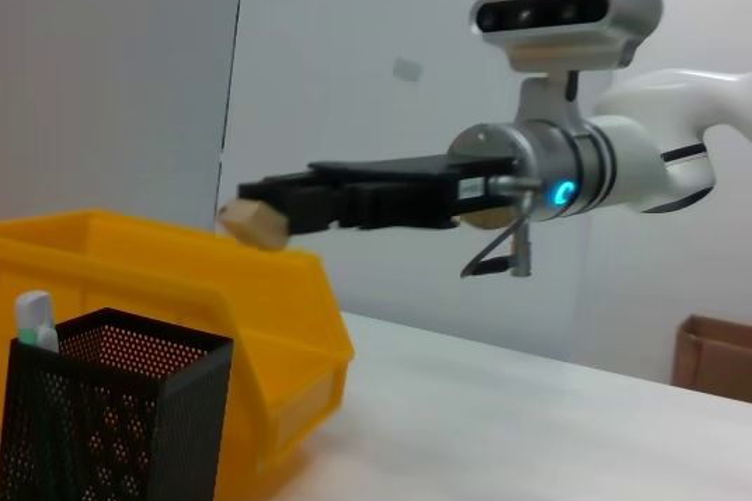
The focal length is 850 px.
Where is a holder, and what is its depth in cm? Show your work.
Pixel: (115, 437)
Edges: (3, 408), (222, 434)
Size in pixels = sqrt((222 - 3)^2 + (434 - 408)^2) = 221 px
Real size: about 9.6 cm
Distance = focal length * real size / size in pixels = 850 * 9.6 / 221 = 36.9 cm
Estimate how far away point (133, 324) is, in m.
0.412
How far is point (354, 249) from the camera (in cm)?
92.3
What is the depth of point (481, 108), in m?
0.868
